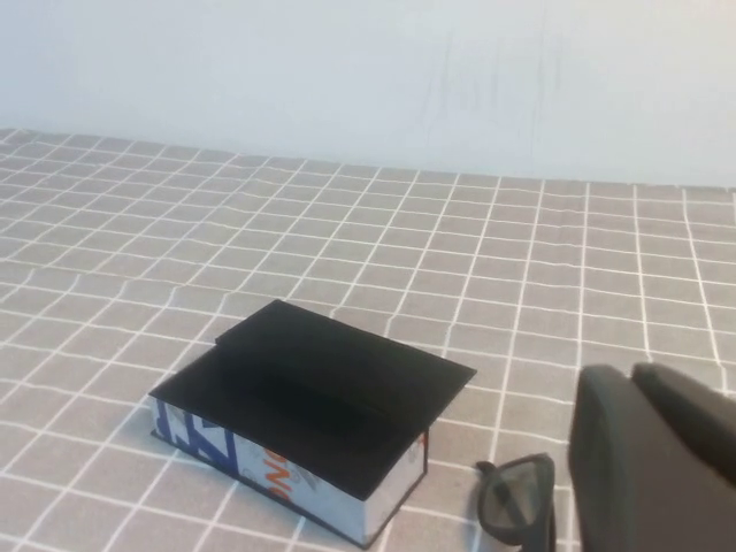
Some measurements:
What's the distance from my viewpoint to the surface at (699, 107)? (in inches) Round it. That's 28 in.
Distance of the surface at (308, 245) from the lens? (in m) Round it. Looks like 0.68 m.
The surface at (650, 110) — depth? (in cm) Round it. 73 cm from the camera.
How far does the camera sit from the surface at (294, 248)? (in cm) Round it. About 68 cm.
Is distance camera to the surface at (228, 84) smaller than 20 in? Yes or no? no
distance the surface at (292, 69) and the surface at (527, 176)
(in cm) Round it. 30 cm or so.
